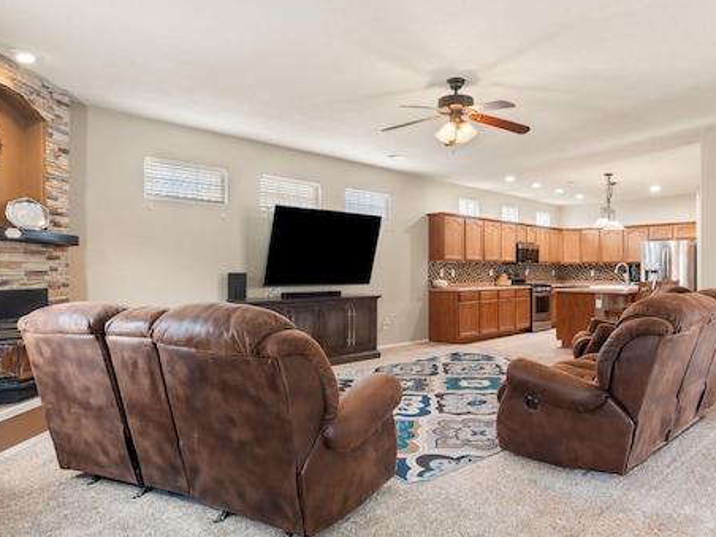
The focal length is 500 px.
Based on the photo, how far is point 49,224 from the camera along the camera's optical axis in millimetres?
4505

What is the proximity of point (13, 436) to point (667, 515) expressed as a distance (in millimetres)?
4117

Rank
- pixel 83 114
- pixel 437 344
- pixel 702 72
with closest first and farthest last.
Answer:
pixel 702 72, pixel 83 114, pixel 437 344

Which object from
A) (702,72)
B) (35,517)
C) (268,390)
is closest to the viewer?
(268,390)

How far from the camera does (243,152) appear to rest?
604cm

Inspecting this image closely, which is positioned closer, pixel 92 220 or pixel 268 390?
pixel 268 390

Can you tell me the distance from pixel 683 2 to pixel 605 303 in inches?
208

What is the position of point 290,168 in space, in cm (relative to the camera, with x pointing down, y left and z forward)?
(-128, 85, 647)

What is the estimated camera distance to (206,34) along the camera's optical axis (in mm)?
3405

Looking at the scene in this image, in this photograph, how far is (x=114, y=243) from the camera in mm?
5156

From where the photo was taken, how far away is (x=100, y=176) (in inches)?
200

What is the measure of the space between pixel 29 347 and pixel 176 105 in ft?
9.43

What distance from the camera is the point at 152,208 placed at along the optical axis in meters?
5.38

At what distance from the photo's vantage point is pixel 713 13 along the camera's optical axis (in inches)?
112

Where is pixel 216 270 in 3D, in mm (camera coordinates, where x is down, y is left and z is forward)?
(20, 1602, 5820)

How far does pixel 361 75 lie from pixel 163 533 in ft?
11.0

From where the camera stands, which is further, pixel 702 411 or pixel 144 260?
pixel 144 260

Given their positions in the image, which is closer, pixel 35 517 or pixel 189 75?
pixel 35 517

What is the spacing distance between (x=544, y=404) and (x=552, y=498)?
0.56 metres

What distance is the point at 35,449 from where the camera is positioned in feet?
11.8

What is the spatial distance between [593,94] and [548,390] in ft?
9.12

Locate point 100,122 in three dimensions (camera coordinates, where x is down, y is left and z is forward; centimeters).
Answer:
(-143, 250, 508)

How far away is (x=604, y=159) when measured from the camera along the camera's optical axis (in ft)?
21.7
